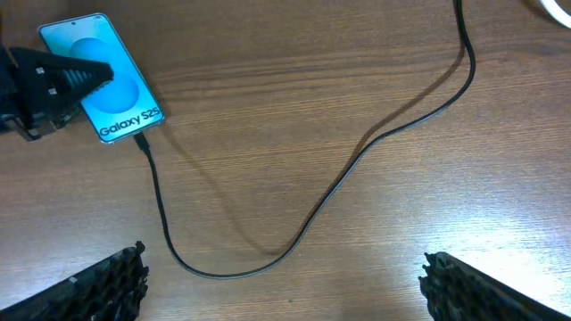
- Estimate the distance that separates pixel (x=205, y=213) and the charger at (x=334, y=188).
- around 5.8 in
- Estimate the distance that separates pixel (x=542, y=129) and the phone at (x=125, y=102).
- around 17.4 in
- Estimate the distance that separates pixel (x=542, y=143) and pixel (x=457, y=238).
- around 5.1 in
- Estimate the distance that separates pixel (x=92, y=286) and pixel (x=162, y=266).
- around 11.5 in
- Depth of pixel (x=92, y=286) from the viewer?
- around 2.8 in
